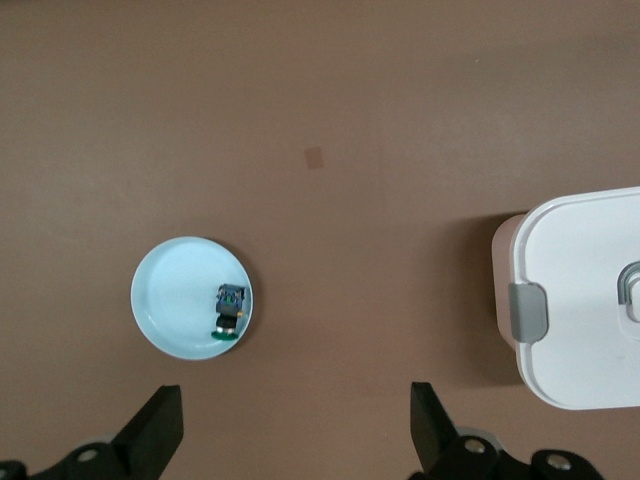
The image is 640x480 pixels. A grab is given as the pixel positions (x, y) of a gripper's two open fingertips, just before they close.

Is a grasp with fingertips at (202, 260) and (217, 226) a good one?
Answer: Yes

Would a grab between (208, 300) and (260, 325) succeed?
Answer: Yes

